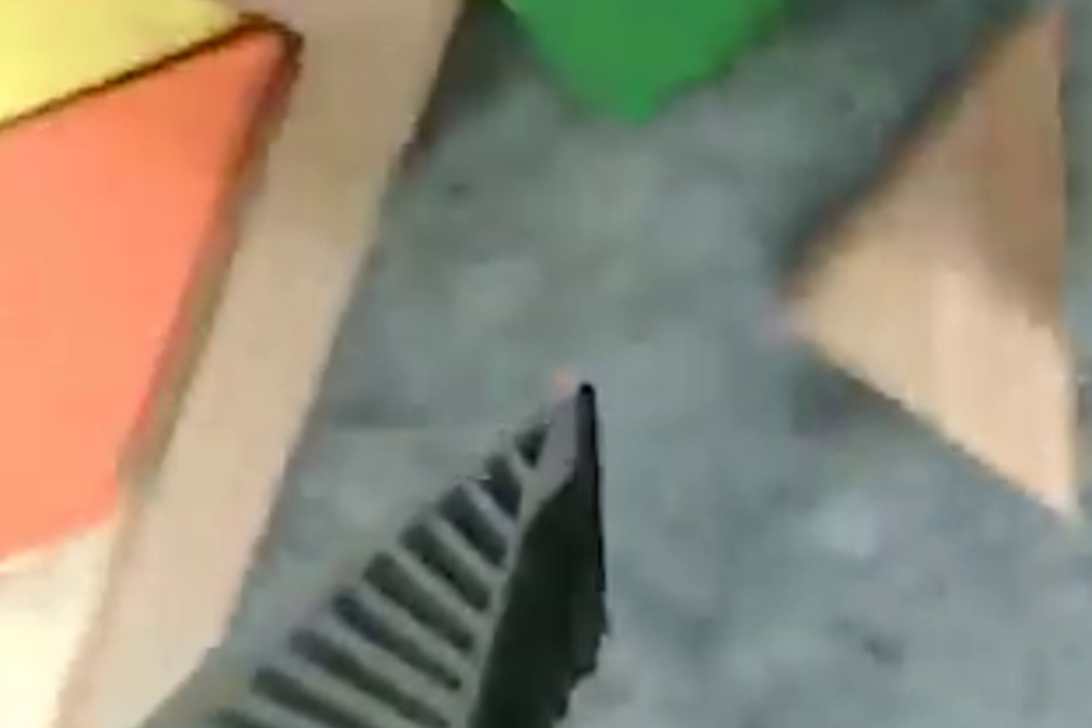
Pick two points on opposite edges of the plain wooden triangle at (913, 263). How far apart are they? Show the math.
True span: about 2.2 cm
Endpoints: (798, 267), (1067, 258)
Span in pixels = sqrt((1067 - 798)^2 + (267 - 258)^2) = 269 px
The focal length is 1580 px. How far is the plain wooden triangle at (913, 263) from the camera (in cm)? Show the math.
Distance = focal length * true span / span in pixels = 1580 * 2.2 / 269 = 12.9 cm
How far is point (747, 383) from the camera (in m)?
0.142
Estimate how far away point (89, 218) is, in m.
0.128
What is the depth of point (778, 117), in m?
0.132
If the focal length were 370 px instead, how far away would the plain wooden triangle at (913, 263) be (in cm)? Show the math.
Distance = focal length * true span / span in pixels = 370 * 2.2 / 269 = 3.0 cm
